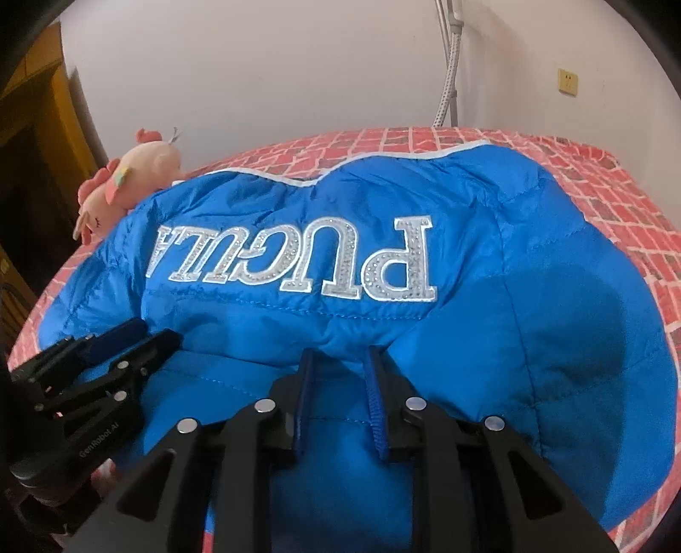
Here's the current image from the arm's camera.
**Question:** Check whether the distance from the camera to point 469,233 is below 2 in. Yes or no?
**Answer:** No.

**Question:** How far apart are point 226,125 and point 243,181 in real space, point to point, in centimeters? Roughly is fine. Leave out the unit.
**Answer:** 93

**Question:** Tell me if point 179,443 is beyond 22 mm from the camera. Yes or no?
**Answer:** Yes.

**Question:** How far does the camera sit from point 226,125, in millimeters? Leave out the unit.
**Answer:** 837

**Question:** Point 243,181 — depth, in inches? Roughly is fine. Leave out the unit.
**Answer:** 8

